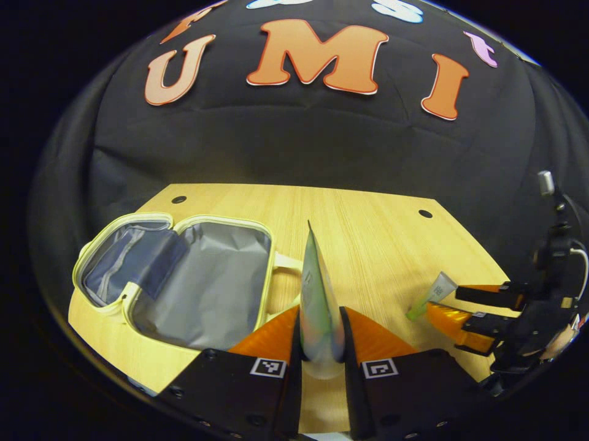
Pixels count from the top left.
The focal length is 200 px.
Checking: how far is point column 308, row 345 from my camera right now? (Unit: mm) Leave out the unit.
80

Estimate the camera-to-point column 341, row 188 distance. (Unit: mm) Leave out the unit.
703

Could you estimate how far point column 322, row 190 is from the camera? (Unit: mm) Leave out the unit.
705

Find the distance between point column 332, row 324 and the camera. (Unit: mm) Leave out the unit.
85

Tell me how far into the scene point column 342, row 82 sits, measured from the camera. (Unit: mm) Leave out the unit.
406

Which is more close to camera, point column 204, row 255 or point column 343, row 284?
point column 343, row 284

